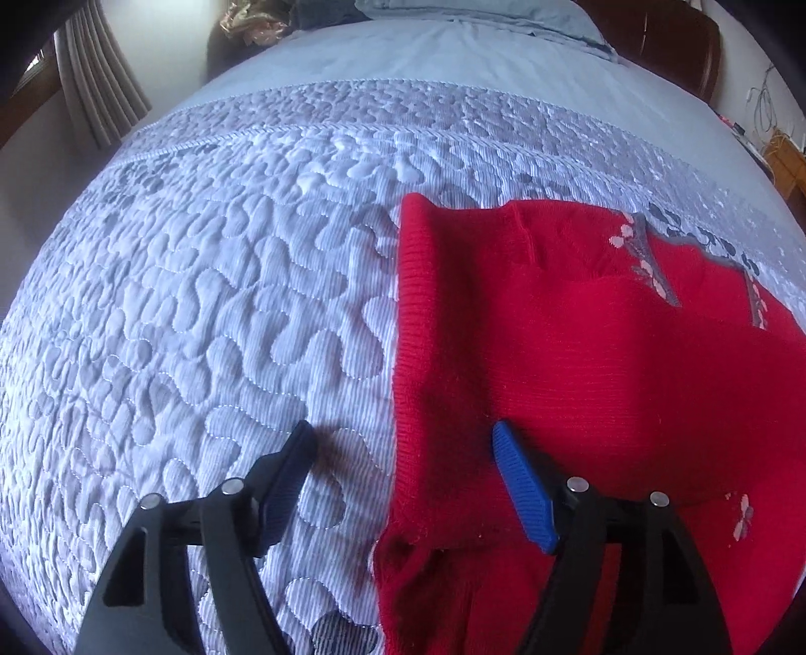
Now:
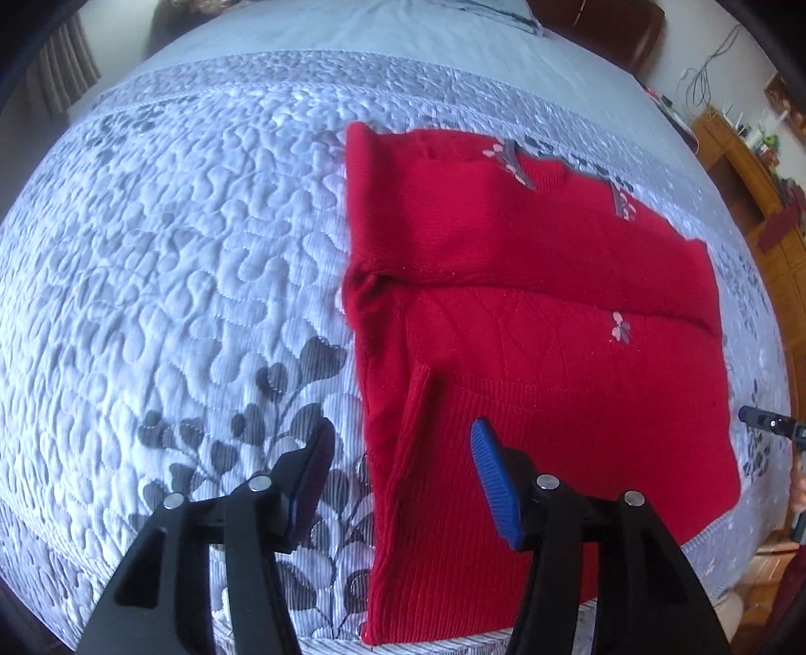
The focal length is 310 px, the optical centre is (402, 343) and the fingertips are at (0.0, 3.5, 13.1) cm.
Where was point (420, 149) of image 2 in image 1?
[521, 242]
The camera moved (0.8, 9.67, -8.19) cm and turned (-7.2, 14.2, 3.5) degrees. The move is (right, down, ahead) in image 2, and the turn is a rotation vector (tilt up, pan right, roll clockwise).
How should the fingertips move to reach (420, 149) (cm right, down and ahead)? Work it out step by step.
In image 1: (521, 242)
Lens distortion: too large to triangulate
Depth by eye ≈ 23.9 cm
Right of the camera ≈ 1.6 cm
Down from the camera ≈ -17.4 cm
Offset = (right, down, depth) − fingertips = (1.6, -17.4, 23.9) − (0.0, 3.5, 13.1) = (1.6, -20.9, 10.8) cm
Between the fingers? no
